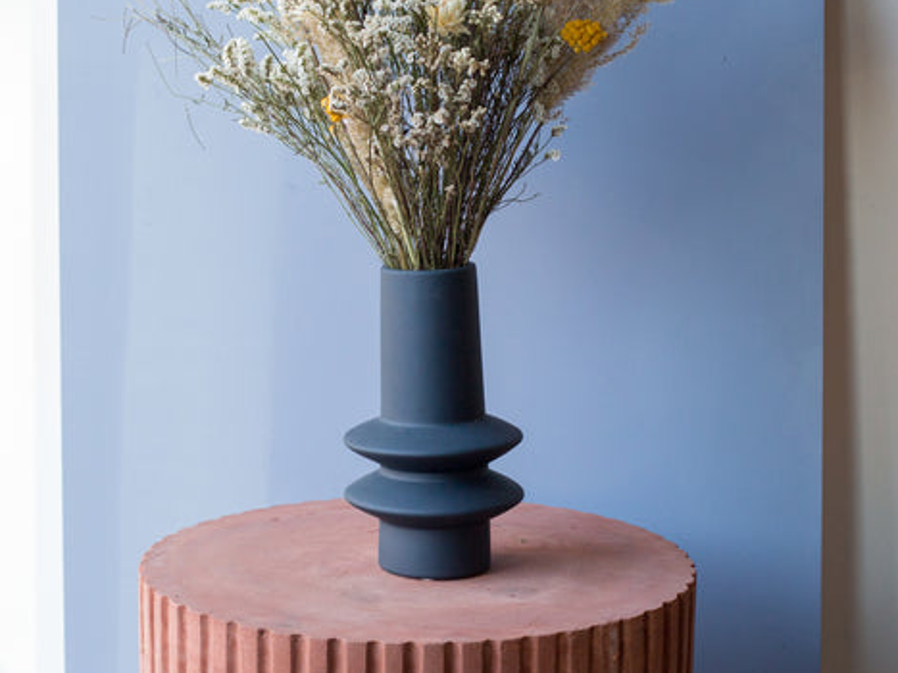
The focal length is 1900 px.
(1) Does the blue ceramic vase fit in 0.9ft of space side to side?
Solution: Yes.
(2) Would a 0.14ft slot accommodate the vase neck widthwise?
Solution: No.
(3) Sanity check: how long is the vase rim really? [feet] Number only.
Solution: 0.2
